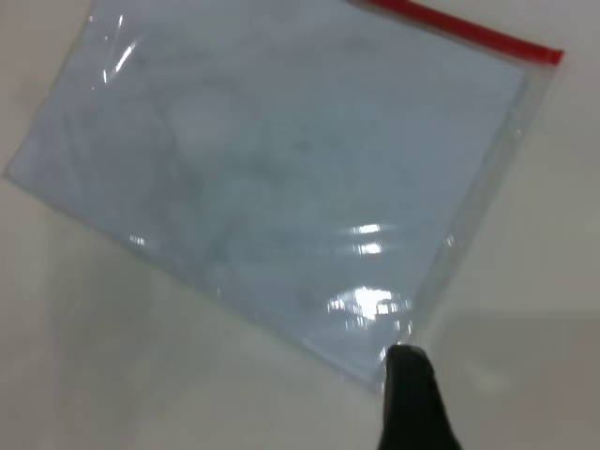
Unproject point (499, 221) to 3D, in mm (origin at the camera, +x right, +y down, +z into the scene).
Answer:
(115, -5, 322)

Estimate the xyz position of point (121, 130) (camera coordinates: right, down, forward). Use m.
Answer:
(-0.115, -0.066, 0.382)

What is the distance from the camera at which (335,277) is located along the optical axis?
1.091 feet

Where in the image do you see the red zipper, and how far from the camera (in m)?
[469,33], 0.348 m

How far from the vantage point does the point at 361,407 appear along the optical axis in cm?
31.5

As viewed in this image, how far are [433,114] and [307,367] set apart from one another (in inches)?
6.55

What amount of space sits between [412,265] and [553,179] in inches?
3.60

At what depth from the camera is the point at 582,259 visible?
31.0cm

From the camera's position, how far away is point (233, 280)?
0.345 meters

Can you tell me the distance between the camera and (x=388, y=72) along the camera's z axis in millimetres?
354

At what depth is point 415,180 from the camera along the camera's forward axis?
336mm

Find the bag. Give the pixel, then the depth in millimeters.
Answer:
[280, 169], 353 millimeters

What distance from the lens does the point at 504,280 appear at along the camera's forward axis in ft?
1.032

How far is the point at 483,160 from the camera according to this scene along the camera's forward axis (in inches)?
13.04

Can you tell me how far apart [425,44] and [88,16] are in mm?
237
